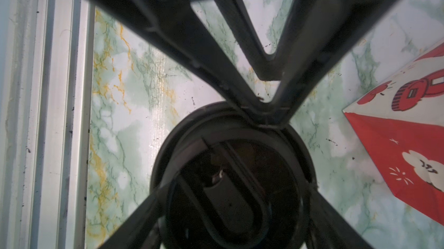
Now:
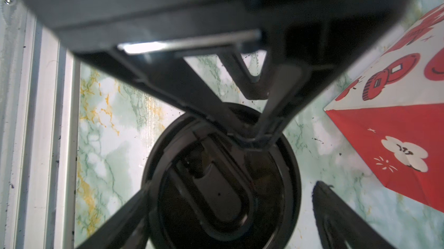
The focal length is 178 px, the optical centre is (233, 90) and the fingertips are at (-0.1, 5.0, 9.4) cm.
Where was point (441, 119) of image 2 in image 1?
out of view
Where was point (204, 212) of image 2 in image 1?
[213, 221]
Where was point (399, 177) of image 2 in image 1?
[413, 190]
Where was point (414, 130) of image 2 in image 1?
out of view
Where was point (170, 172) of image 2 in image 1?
[179, 179]
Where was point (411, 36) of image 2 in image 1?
out of view
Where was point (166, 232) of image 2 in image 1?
[175, 240]
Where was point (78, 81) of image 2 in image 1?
[91, 54]
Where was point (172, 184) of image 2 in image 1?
[181, 191]
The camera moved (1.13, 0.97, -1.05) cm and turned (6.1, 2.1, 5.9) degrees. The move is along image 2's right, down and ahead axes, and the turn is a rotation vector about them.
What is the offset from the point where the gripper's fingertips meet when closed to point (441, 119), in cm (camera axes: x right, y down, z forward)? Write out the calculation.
In image 1: out of view, so can't triangulate
Depth ≈ 10.9 cm
Right of the camera = (x - centre x) × depth / focal length = (441 - 233) × 10.9 / 178 = 12.7 cm
Down from the camera = (y - centre y) × depth / focal length = (119 - 90) × 10.9 / 178 = 1.8 cm
Offset = (right, down, depth) - fingertips = (12.7, 1.8, 10.9) - (-0.1, 5.0, 9.4) = (12.8, -3.2, 1.5) cm
Between the fingers? no
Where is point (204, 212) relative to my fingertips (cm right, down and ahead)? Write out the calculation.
In image 1: (213, 221)
Lens distortion: small
Corrected for the turn = (213, 221) rotated by (-6.1, -2.1, -5.9) degrees = (220, 255)
Parallax in y = 255 - 212 = 43 px
Pixels from centre = 255 - 90 = 165 px
Depth = (focal length × move down - pixels from centre × move ahead) / parallax = (178 × 0.97 - 165 × (-1.05)) / 43 = (172.66 - (-173.25)) / 43 = 345.91 / 43 = 8.0 cm
Right of the camera ≈ -1.4 cm
Down from the camera ≈ 5.2 cm
Offset = (right, down, depth) - fingertips = (-1.4, 5.2, 8.0) - (-0.1, 5.0, 9.4) = (-1.3, 0.2, -1.4) cm
Between the fingers? yes
